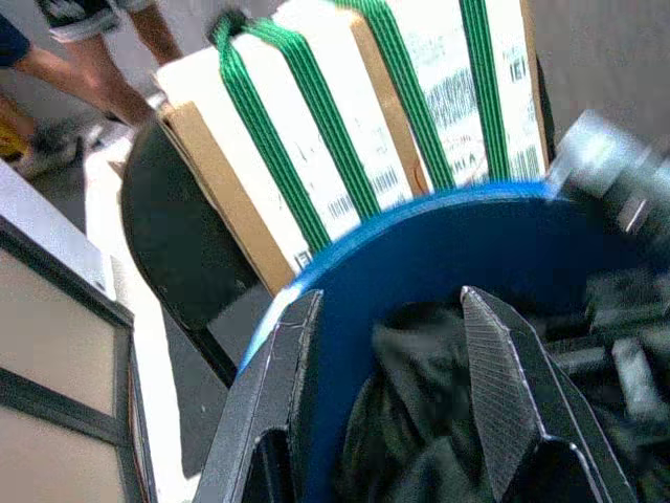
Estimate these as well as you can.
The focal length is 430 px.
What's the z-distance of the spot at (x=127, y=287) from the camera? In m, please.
1.111 meters.
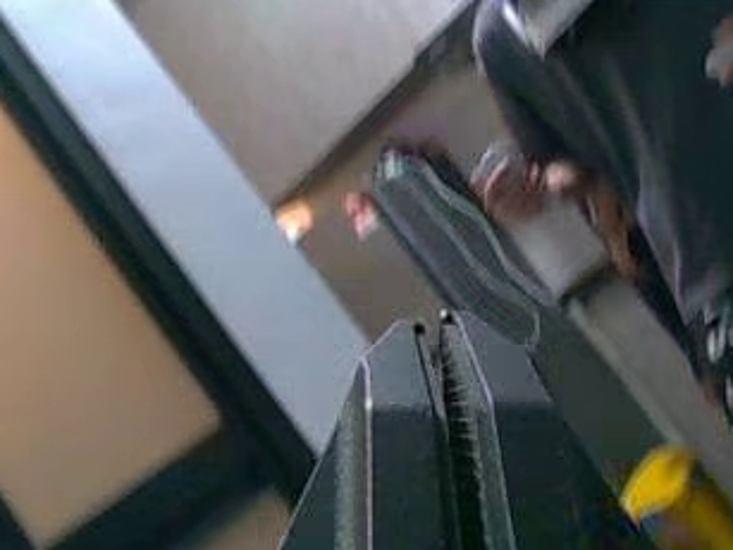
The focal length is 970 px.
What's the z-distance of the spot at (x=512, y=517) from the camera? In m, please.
0.076 meters.
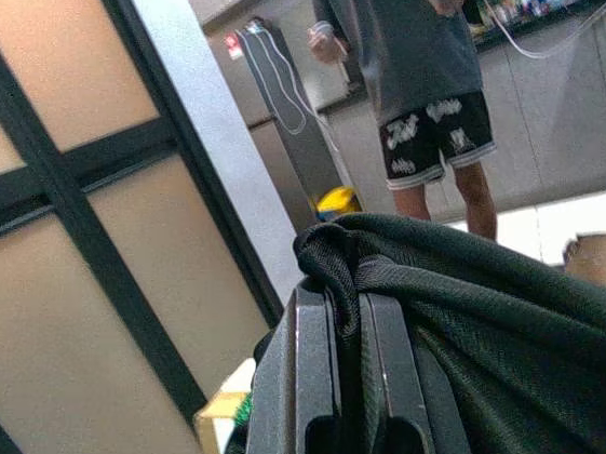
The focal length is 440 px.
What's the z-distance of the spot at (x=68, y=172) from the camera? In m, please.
0.888 meters.
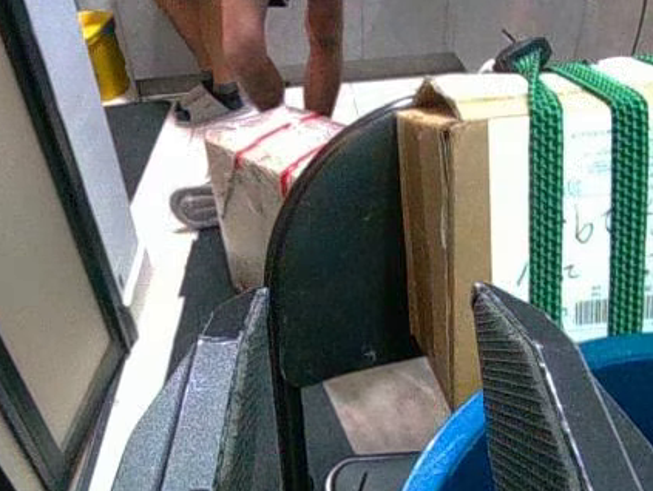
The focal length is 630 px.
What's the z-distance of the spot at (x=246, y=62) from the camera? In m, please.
1.164 meters.
